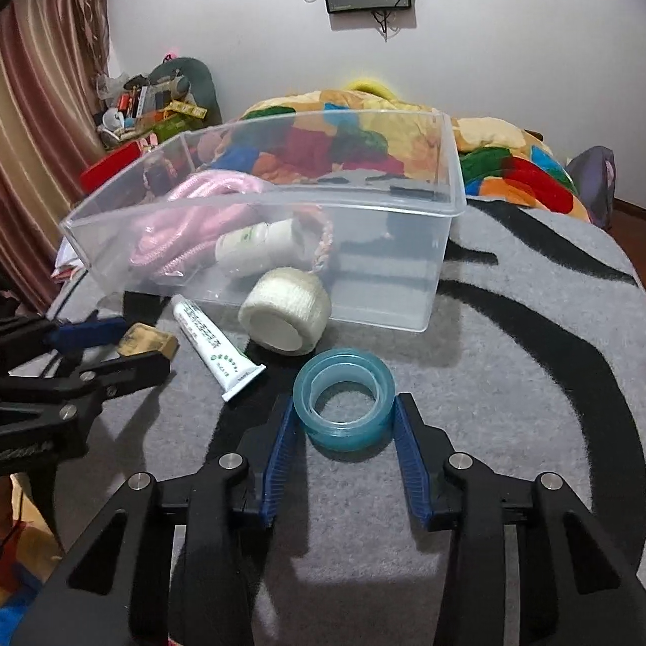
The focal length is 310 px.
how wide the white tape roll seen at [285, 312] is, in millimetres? approx. 36 millimetres
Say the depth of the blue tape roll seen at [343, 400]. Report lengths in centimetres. approx. 13.2 centimetres
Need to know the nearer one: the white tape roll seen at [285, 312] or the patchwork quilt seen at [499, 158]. the white tape roll
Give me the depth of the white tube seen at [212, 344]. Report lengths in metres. approx. 0.145 metres
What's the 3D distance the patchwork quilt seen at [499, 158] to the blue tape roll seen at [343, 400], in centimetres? approx. 64.4 centimetres
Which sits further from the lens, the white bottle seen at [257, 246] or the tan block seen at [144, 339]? the tan block
